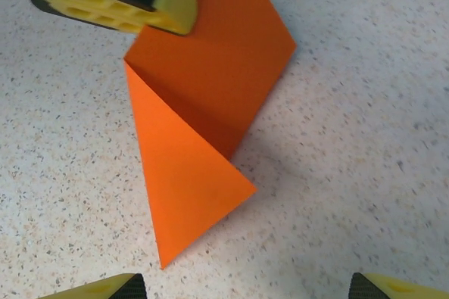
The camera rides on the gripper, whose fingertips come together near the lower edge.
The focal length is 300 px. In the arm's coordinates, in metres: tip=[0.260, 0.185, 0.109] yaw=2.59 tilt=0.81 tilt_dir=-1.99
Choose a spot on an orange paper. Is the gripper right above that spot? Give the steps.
Orange paper: pixel (201, 85)
Where the gripper would land: (269, 286)
Error right in the picture ~ -0.032 m
Error up in the picture ~ 0.111 m
Picture right, in the arm's axes = (cos(yaw), sin(yaw)) = (cos(2.59), sin(2.59)) = (-0.852, 0.524)
Picture up, in the arm's axes = (-sin(yaw), cos(yaw)) = (-0.524, -0.852)
Move = error right * picture right + error up * picture up = -0.032 * (-0.852, 0.524) + 0.111 * (-0.524, -0.852) = (-0.031, -0.111) m
Target = tip + move = (0.260, 0.185) + (-0.031, -0.111) = (0.229, 0.074) m
Length of the move = sqrt((-0.031)**2 + (-0.111)**2) = 0.115 m
Lined up (within 0.02 m)? 0.115 >= 0.02, so no
